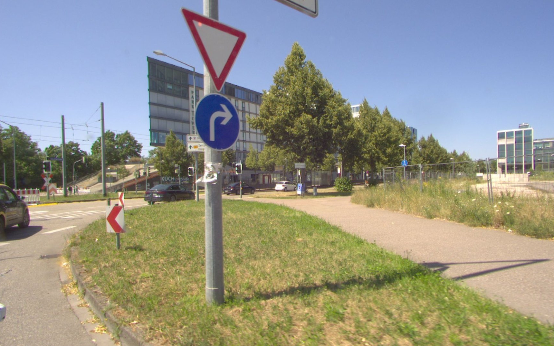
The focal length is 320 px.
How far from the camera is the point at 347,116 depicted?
99.0ft

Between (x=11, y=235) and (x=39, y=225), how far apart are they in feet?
6.85

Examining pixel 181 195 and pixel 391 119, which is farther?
pixel 391 119

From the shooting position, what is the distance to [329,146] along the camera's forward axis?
29983 millimetres

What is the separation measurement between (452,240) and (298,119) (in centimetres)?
2295

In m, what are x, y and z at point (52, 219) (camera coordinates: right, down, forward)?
(-9.25, 1.85, 13.25)

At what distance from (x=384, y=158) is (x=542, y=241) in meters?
40.0

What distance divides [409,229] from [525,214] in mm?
2785

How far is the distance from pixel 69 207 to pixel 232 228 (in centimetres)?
1623

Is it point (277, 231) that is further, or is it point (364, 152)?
point (364, 152)

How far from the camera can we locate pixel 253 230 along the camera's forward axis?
857 centimetres

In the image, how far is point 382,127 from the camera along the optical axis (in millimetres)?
45659

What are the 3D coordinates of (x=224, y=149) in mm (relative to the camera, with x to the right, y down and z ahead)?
(-595, -258, 3644)

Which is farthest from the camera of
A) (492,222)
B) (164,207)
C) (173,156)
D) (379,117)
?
(173,156)

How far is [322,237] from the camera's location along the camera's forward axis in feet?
25.1

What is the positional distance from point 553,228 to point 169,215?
12.2 metres

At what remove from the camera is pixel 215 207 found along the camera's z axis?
18.0 m

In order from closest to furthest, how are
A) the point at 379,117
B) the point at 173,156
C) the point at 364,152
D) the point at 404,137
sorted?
1. the point at 364,152
2. the point at 379,117
3. the point at 404,137
4. the point at 173,156

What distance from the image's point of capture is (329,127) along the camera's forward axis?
33.6 m

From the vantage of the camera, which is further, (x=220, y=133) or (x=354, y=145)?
(x=354, y=145)

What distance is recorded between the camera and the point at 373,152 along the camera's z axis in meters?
44.6

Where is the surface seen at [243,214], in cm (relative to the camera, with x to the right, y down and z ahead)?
(-139, 170, 1335)

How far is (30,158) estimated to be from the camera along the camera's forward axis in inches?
3043
